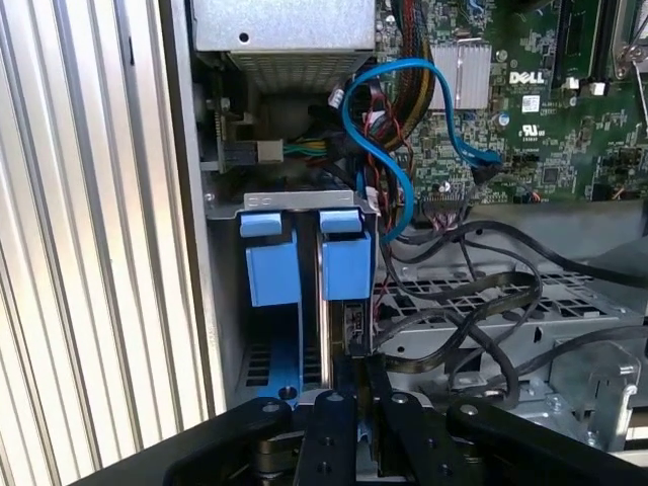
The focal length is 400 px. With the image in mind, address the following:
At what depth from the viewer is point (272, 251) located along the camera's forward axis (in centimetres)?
16.5

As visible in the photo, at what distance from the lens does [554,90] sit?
0.967 ft

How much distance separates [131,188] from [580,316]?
327 millimetres

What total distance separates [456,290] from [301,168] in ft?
0.479

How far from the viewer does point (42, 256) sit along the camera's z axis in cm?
30.3

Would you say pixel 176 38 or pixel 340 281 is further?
pixel 340 281

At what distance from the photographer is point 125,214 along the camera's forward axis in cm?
30.3

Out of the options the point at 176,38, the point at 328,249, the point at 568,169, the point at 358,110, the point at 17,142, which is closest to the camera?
the point at 176,38

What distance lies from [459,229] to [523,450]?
9.56 inches

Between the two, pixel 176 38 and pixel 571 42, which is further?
pixel 571 42

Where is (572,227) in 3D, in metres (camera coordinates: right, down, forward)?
(0.213, -0.018, 0.340)

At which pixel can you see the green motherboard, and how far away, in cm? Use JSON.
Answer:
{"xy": [547, 112], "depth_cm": 29.9}

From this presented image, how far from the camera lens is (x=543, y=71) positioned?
0.290m

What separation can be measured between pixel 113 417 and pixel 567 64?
44.8 cm

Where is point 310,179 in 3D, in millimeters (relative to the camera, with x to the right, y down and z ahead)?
(-9, -49, 286)

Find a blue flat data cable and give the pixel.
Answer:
(387, 161)

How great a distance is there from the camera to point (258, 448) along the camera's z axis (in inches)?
3.77

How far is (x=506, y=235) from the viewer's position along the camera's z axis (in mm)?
334

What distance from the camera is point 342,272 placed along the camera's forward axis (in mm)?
170
